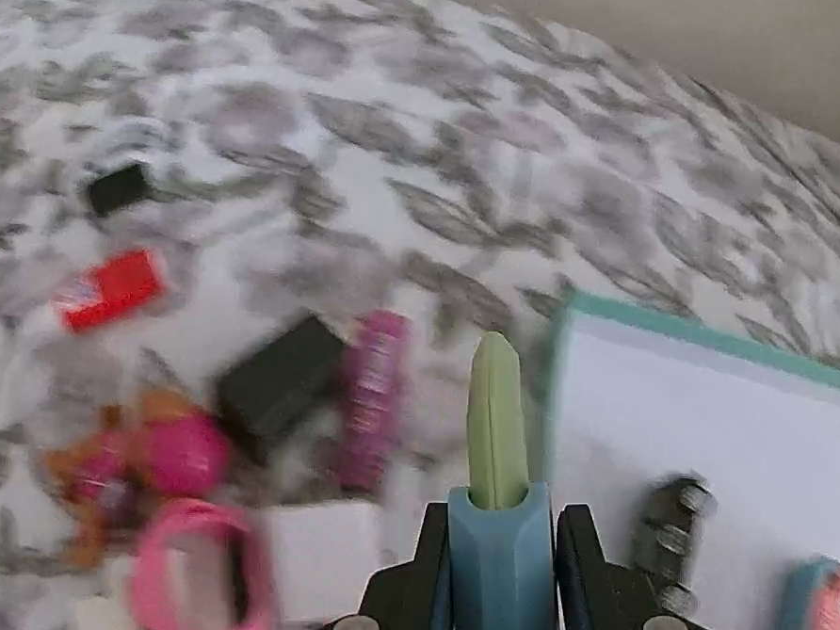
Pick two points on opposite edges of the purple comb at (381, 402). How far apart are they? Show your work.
Real size ~ 2.6 cm
Edge pixels: (342, 398), (403, 405)
Size in the image = sqrt((403 - 342)**2 + (405 - 398)**2) = 61 px
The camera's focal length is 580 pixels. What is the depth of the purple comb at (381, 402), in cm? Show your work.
Depth = focal length * real size / size in the image = 580 * 2.6 / 61 = 24.7 cm
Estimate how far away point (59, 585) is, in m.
0.173
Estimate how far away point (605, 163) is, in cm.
34.9
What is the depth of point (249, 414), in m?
0.189
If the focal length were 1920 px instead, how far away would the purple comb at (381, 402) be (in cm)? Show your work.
Depth = focal length * real size / size in the image = 1920 * 2.6 / 61 = 81.8 cm
